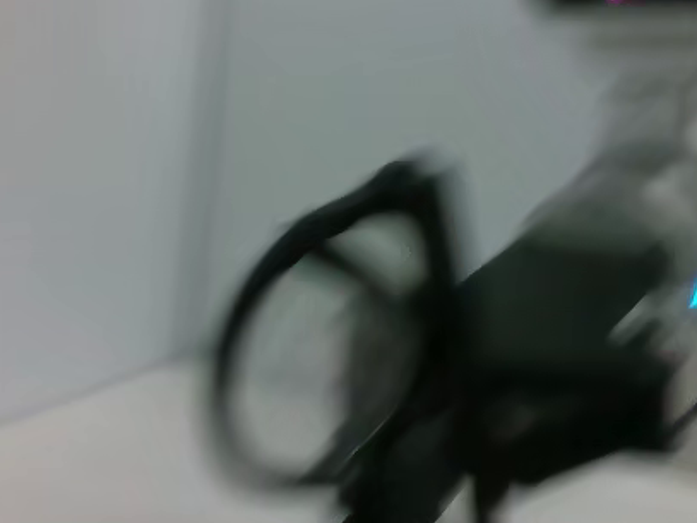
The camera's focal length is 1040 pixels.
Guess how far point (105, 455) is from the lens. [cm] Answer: It's about 63.8 cm away.
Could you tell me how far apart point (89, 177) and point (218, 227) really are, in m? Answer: roughly 0.185 m
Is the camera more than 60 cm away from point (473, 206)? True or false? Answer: True.
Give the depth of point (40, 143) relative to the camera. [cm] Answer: I'd say 63.9 cm.
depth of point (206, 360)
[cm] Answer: About 88.4 cm.
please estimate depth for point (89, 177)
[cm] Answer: That's 70.3 cm.
